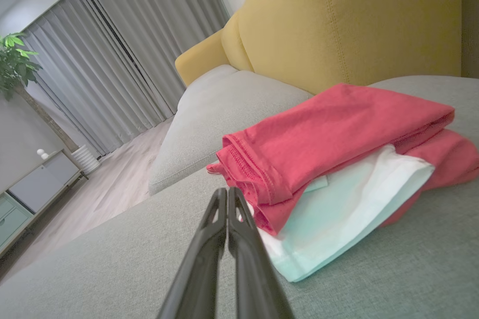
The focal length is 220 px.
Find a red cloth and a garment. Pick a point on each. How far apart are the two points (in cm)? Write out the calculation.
Red cloth: pixel (316, 138), depth ≈ 19.2 cm
Garment: pixel (343, 206), depth ≈ 16.9 cm
Gap in the image plane ≈ 5.9 cm
Depth gap = 19.2 − 16.9 = 2.3 cm
Distance = √(gap in the image plane² + depth gap²) = √(5.9² + 2.3²) = 6.3 cm
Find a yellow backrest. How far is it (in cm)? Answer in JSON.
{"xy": [316, 43], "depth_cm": 50.9}
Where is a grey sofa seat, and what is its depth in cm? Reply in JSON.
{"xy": [422, 270], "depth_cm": 13.5}
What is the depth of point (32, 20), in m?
2.80
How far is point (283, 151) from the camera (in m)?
0.20
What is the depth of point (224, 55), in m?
2.47
